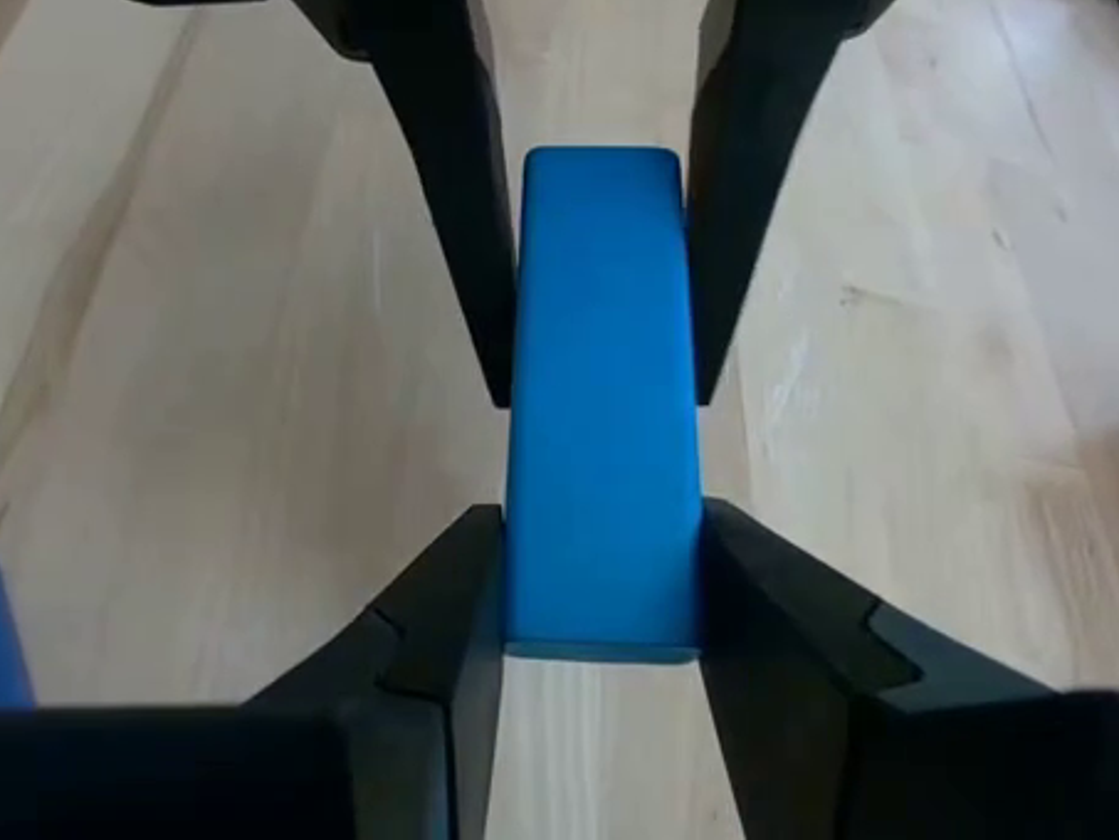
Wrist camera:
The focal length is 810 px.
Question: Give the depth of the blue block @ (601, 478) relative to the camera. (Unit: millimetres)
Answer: 102 millimetres.

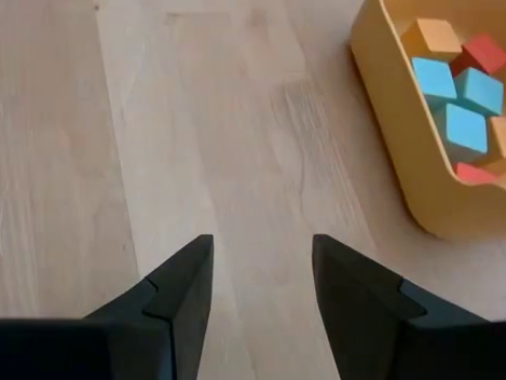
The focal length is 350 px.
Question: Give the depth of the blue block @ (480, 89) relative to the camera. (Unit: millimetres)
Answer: 239 millimetres.

